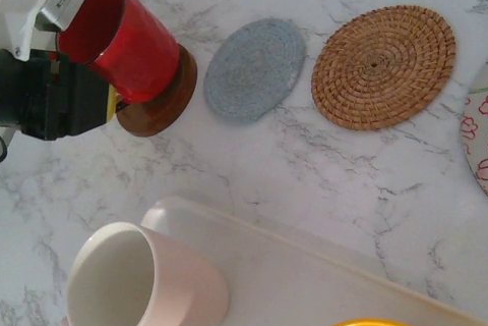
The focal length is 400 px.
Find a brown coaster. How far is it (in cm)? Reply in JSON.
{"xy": [385, 64], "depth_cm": 30.5}
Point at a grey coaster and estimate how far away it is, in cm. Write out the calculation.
Location: (254, 69)
Endpoints: (213, 111), (296, 28)
Apparent span = sqrt((296 - 213)^2 + (111 - 28)^2) = 117 px
Real span ≈ 10.6 cm
Depth = focal length * real span / apparent span = 400 * 10.6 / 117 = 36.2 cm
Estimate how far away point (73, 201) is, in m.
0.469
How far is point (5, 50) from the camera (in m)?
0.300
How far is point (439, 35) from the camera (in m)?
0.289
